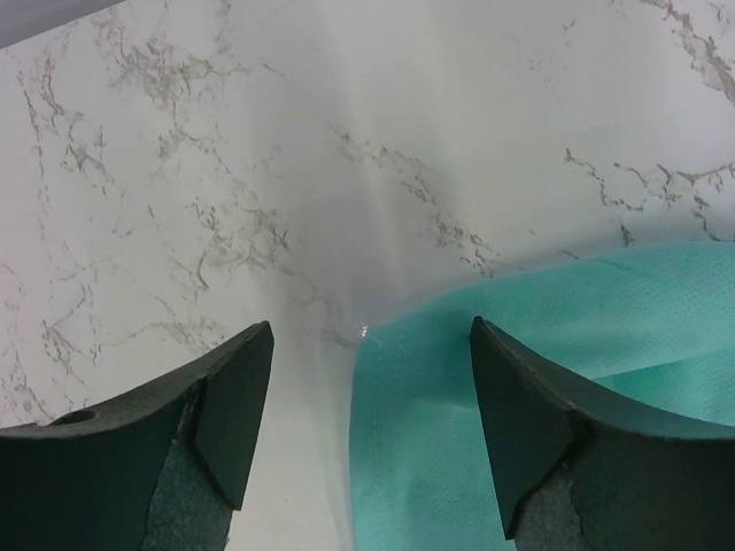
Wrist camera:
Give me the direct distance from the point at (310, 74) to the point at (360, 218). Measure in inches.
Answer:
2.1 inches
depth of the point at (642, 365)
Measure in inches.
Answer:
5.6 inches
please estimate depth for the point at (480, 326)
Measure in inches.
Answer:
5.5 inches
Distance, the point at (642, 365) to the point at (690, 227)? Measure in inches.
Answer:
1.9 inches
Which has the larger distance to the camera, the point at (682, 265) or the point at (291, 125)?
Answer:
the point at (291, 125)
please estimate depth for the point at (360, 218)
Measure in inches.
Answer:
6.4 inches
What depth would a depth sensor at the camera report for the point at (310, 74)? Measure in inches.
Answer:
6.2 inches
